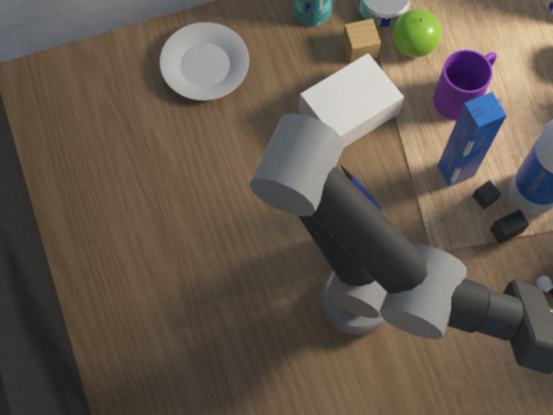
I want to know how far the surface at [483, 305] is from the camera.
approx. 1.09m
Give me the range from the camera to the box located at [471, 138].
approx. 1.30m
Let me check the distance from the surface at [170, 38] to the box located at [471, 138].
approx. 0.53m
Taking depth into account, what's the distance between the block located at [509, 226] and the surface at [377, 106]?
approx. 0.27m
